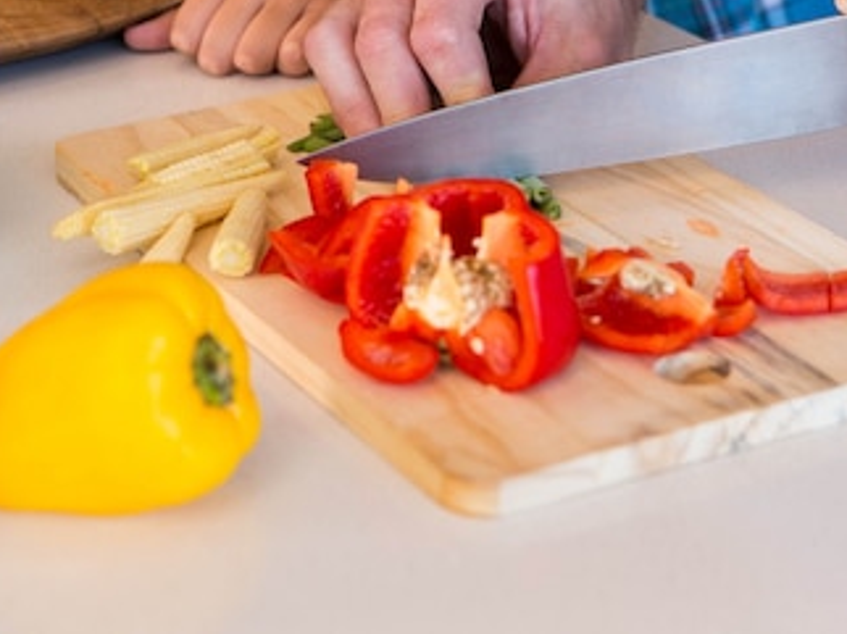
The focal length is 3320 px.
Q1. narrower than 1.2 inches, the red bell pepper piece near (459, 235)?
A1. no

Q2. How far is the yellow bell pepper near (111, 401) from me, looking through this camera in inches?
A2. 38.2

Q3. What's the depth of the sliced red bell pepper near (530, 311) in this frame in inches?
A3. 40.8

